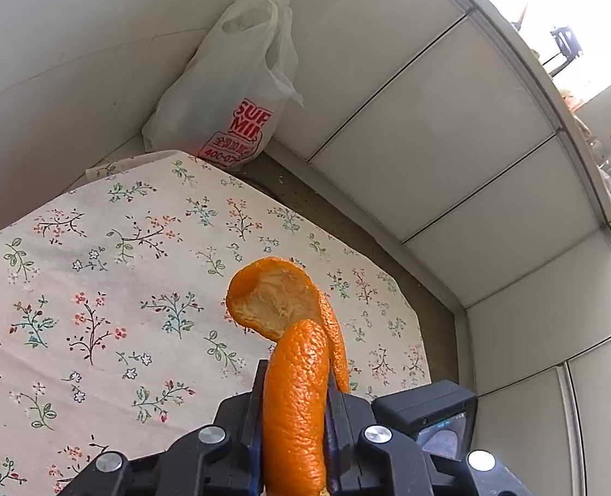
[request] For this image, determine the depth of the spot at pixel (336, 189). Report lengths in m.
[reply] 1.010 m
[request] For this image, determine the depth of the spot at pixel (115, 348). Report lengths in m.
[reply] 0.226 m
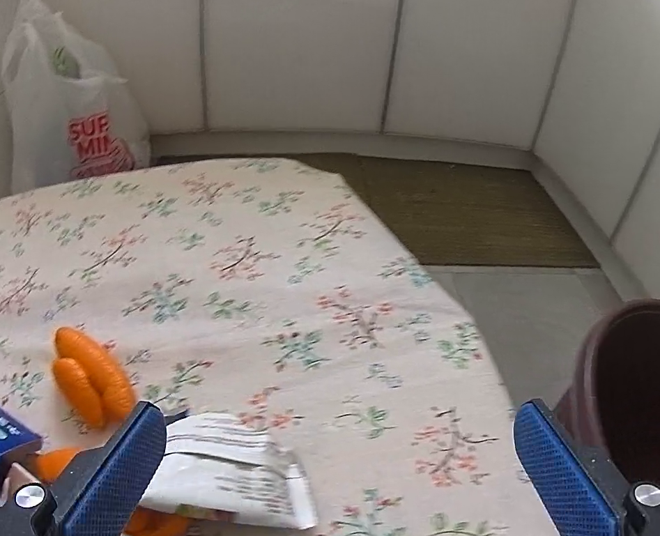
[request] For this image, determine the depth of the spot at pixel (327, 388). Report lengths in m.
[reply] 0.264 m
[request] For this image, determine the depth of the spot at pixel (209, 302). Report lengths in m.
[reply] 0.310 m
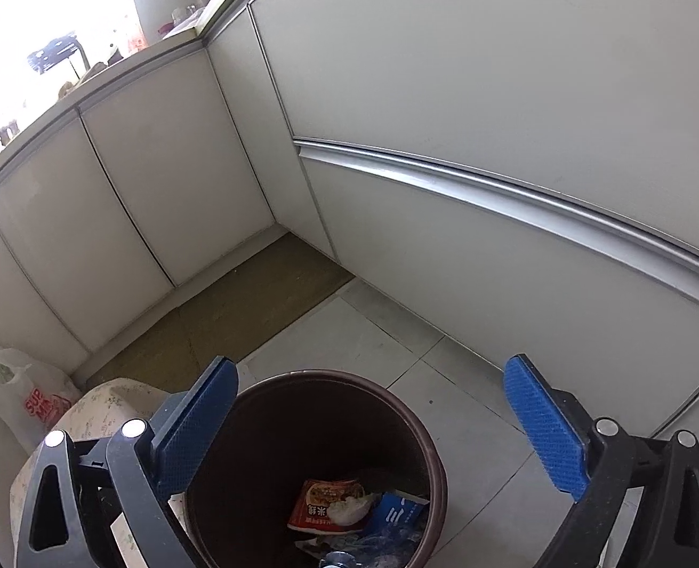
[request] For this image, determine the depth of the spot at pixel (153, 80). Report lengths in m.
[reply] 0.650 m
[request] For this image, determine the depth of the spot at pixel (183, 254). Report lengths in m.
[reply] 0.933 m
